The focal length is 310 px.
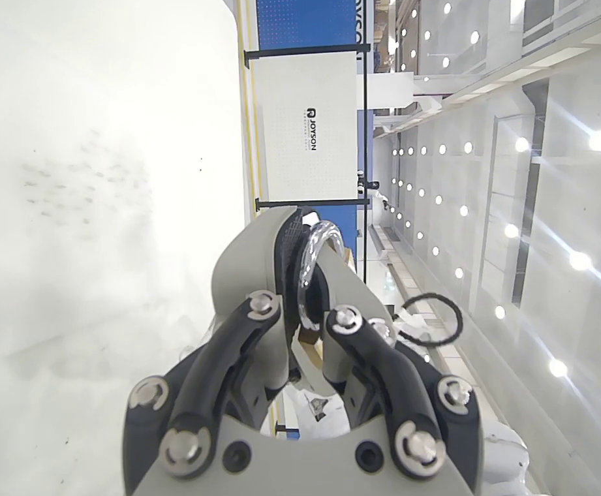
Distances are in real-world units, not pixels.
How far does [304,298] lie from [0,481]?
0.774 ft

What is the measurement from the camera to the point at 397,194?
685.2 centimetres

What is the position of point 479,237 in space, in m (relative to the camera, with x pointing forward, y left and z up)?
(5.177, -3.051, 0.181)

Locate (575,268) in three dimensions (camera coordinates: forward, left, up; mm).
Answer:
(3616, -3399, -260)

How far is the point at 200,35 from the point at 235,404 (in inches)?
20.08

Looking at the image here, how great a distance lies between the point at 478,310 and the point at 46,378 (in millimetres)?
6211

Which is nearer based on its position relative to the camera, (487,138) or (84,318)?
(84,318)

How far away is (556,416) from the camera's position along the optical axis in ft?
13.132

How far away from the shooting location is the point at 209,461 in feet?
0.196

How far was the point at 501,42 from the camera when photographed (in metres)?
3.941

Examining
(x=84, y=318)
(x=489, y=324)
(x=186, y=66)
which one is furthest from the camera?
(x=489, y=324)

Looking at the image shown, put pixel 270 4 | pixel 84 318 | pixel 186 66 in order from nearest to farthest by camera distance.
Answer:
pixel 84 318
pixel 186 66
pixel 270 4

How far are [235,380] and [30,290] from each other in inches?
7.96

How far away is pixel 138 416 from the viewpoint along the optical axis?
0.071m

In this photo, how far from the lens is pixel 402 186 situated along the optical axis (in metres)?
6.801

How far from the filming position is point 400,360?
0.079 m

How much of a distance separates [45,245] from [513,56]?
5342 mm

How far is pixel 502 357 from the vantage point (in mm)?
4852

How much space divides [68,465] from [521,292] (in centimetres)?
548.4

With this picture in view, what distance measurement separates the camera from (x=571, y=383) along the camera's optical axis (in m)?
3.742

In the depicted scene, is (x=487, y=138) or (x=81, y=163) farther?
(x=487, y=138)

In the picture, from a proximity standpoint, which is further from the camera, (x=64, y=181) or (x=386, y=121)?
(x=386, y=121)

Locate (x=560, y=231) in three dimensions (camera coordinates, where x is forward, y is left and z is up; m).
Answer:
(3.774, -3.328, 0.208)
